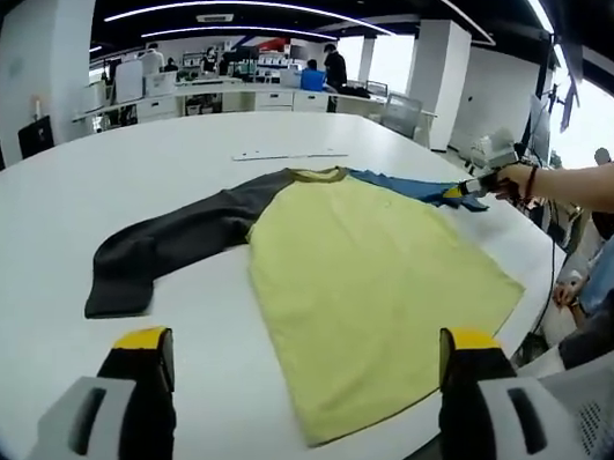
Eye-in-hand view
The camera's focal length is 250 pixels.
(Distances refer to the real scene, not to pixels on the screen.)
Prompt: How far would I have to move to get from the point at x=257, y=240 to the point at x=301, y=244 in a straight line? No need to be exact.
Response: 55 millimetres

Prompt: Where along the depth axis is the point at x=385, y=29, counting from the camera? No need to be exact.
Response: 4068 millimetres

Prompt: is the point at x=111, y=161 more distant from the lens than the point at x=327, y=249
Response: Yes

Prompt: Looking at this photo, what's the depth of the point at x=301, y=244? No need to be exact.
Response: 307 millimetres

Prompt: depth check: the point at x=340, y=148 beyond the point at x=257, y=240?
Response: Yes

Prompt: what's the real distance the point at x=385, y=29 to the point at x=111, y=161
No need to be exact.
Response: 6244 millimetres

Prompt: What is the direct line distance between the point at x=327, y=249 and the point at x=251, y=57? No need to be exact.
Response: 6047 millimetres

